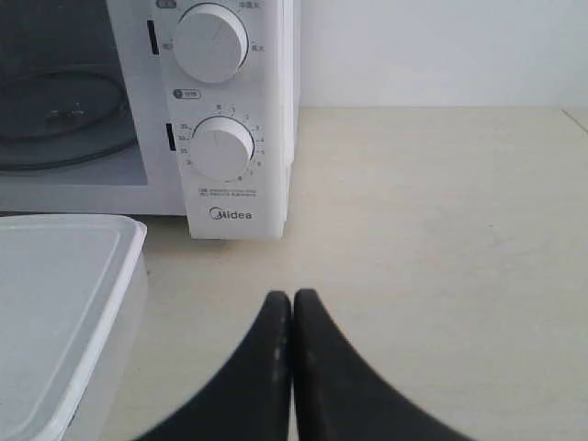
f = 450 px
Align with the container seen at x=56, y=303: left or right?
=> Left.
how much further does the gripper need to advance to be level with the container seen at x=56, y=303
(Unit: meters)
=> Roughly 0.144 meters.
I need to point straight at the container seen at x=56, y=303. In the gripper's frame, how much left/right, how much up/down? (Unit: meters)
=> 0.144 meters left, then 0.087 meters down.
